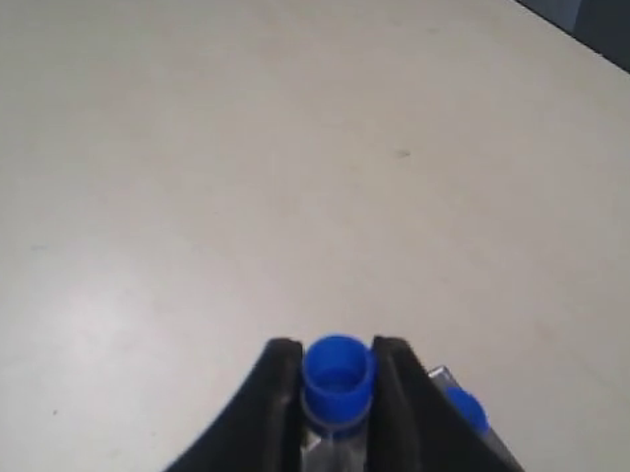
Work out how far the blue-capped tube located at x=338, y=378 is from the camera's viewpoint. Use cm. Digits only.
10.8
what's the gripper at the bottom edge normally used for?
It's used for grasping and moving objects.
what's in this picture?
A blue-topped object sits between two dark gripper fingers, with another blue round-topped item to its right, over a plain beige surface.
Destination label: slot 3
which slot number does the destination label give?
The label gives slot 3.
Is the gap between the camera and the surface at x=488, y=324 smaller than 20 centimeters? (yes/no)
No
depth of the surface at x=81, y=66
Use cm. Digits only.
46.3
